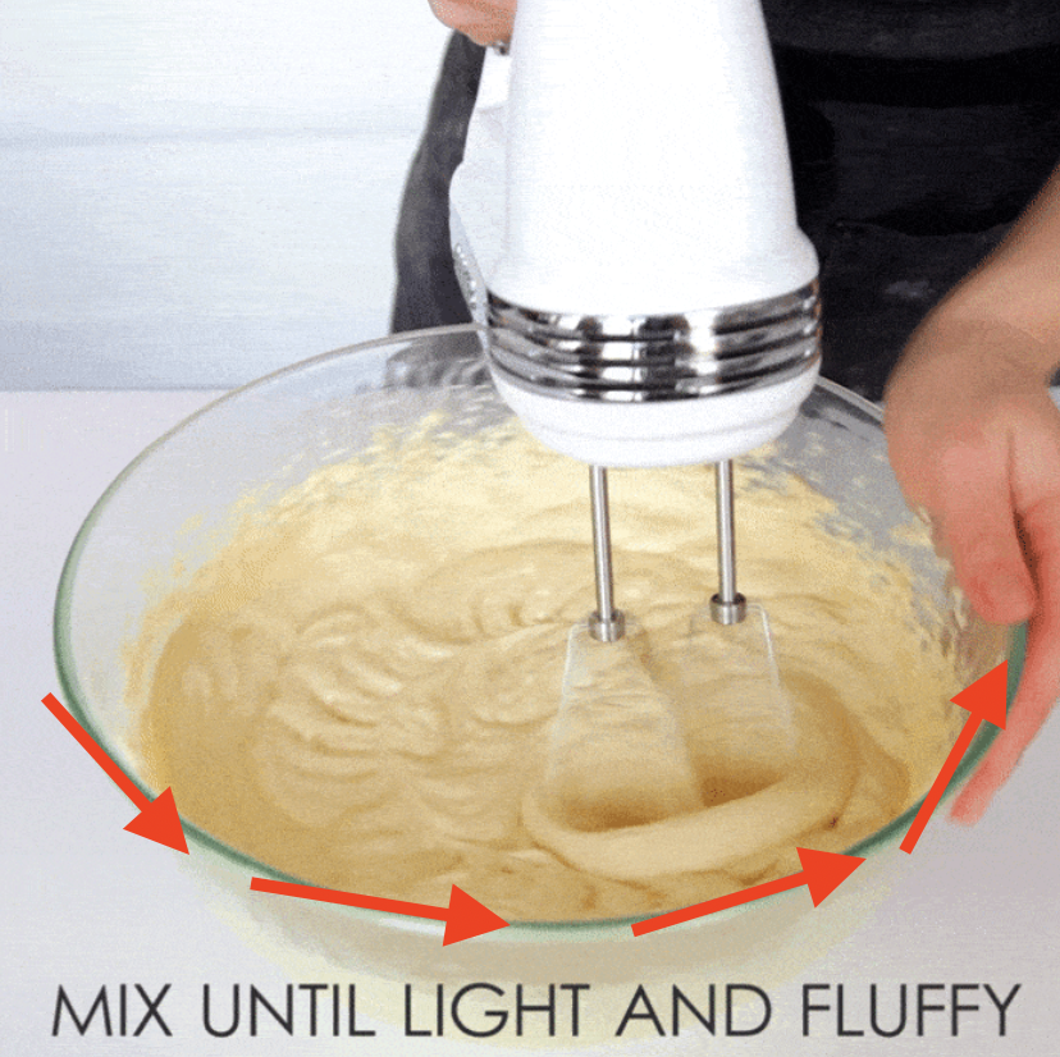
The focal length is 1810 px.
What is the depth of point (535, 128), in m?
0.387
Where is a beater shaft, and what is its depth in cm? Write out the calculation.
Pixel: (603, 564)
Opposite edges: (597, 466), (608, 641)
Apparent size = sqrt((608 - 597)**2 + (641 - 466)**2) = 175 px
Actual size ~ 4.9 cm
Distance from the camera = focal length * actual size / apparent size = 1810 * 4.9 / 175 = 50.7 cm
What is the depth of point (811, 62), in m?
0.719
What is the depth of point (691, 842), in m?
0.513
